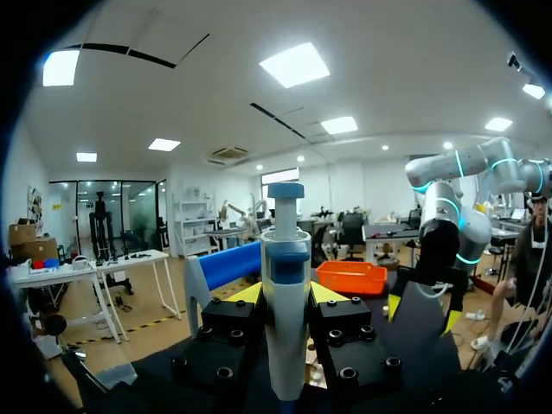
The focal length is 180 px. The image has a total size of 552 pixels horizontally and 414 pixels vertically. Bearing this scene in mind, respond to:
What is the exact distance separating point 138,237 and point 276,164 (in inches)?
192.46

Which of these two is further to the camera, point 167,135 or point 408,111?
point 167,135

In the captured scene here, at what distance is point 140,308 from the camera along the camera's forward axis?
61.94 inches

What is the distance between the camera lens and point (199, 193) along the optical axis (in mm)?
4878

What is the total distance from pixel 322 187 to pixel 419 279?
553.8 cm

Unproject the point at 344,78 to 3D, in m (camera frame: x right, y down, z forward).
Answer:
(0.809, -1.597, 1.729)

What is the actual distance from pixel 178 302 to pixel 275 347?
2.538 m

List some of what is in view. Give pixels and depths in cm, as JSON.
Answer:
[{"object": "pipette", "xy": [286, 285], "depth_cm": 7.4}]

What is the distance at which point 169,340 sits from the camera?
3.689ft

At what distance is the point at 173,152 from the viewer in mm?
3706

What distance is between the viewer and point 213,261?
33.9cm

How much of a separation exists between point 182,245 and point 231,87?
3.788 meters

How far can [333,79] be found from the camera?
1.795m

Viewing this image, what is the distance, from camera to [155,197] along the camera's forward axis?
5035mm

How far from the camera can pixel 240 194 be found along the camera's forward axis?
20.675 ft

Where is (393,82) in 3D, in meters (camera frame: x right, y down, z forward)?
(1.464, -1.639, 1.591)

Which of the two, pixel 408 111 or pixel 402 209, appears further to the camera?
pixel 402 209

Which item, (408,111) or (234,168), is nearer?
(408,111)
